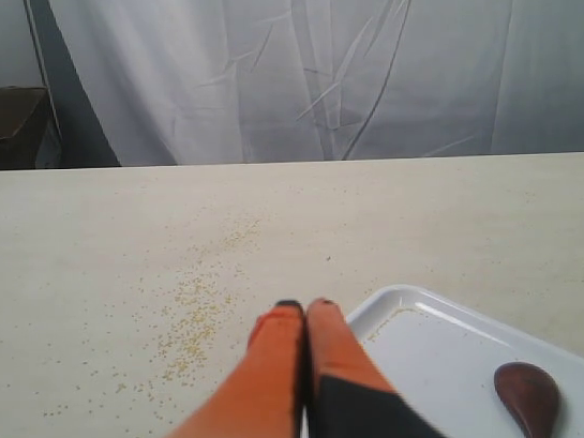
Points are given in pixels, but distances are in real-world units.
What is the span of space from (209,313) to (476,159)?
1.417 ft

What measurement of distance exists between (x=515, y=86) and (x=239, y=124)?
1.383ft

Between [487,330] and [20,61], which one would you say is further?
[20,61]

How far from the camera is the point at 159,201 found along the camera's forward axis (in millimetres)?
597

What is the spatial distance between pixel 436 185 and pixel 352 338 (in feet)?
1.818

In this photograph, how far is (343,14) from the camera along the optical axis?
2.419ft

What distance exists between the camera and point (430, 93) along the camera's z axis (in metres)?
0.790

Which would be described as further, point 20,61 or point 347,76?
point 20,61

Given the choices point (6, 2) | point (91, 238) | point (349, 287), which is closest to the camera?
point (349, 287)

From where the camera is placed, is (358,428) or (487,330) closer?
(358,428)

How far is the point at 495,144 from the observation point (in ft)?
2.699

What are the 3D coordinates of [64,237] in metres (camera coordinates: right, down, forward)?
(-0.227, 0.018, 0.536)

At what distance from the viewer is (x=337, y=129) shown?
82.0 cm

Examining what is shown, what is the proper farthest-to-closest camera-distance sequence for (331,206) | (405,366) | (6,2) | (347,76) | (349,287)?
(6,2)
(347,76)
(331,206)
(349,287)
(405,366)

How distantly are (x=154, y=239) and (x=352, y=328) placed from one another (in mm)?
233

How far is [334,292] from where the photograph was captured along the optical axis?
0.448 metres

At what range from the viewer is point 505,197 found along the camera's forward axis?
0.595 m

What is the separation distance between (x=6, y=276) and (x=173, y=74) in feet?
1.325

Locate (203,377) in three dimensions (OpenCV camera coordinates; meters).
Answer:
(-0.061, 0.109, 0.372)

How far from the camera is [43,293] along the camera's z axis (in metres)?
0.455

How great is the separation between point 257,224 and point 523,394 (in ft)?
0.987

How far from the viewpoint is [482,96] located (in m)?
0.791

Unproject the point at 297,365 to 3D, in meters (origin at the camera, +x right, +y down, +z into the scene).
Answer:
(0.001, 0.025, 0.091)
